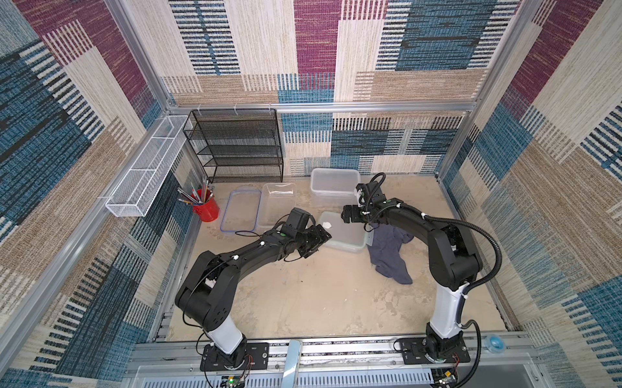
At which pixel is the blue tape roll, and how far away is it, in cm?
(495, 344), 76.4 cm
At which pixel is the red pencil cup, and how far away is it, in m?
(207, 208), 1.021 m
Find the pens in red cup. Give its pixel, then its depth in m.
(194, 198), 1.022 m
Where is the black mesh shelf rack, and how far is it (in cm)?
(232, 145), 111.1 cm
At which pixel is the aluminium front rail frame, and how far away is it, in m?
(336, 363), 0.740 m
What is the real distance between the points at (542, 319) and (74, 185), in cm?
130.8
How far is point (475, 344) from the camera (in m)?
0.742
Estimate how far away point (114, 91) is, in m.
0.708
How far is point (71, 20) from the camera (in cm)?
58.2
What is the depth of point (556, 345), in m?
0.690
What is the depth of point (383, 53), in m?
0.821
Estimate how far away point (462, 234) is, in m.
0.538
